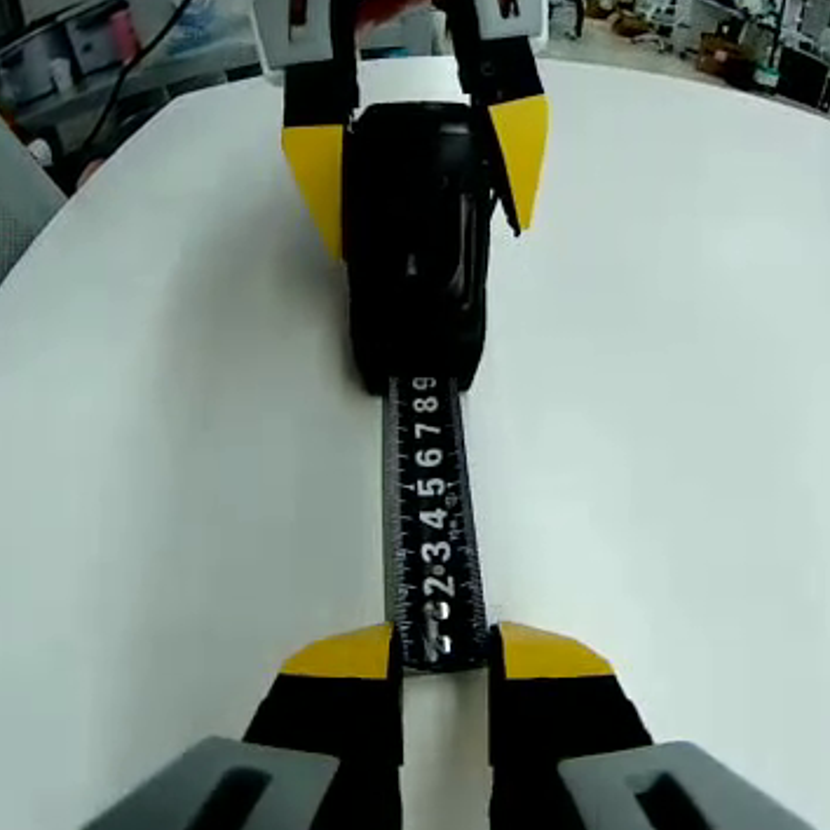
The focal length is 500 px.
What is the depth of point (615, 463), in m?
0.161
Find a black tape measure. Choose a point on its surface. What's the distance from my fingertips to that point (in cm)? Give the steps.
Where the fingertips would meet: pixel (470, 619), depth ≈ 12.5 cm
Black tape measure: pixel (427, 493), depth ≈ 13.6 cm
Forward = object depth − fingertip depth = 13.6 − 12.5 = 1.1 cm
Right of the fingertips ≈ -1.2 cm
Down from the fingertips ≈ -3.4 cm
Total distance = √(forward² + right² + down²) = √(1.1² + (-1.2)² + (-3.4)²) = 3.8 cm
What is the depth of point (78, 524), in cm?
13.8
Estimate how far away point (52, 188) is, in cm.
29.6
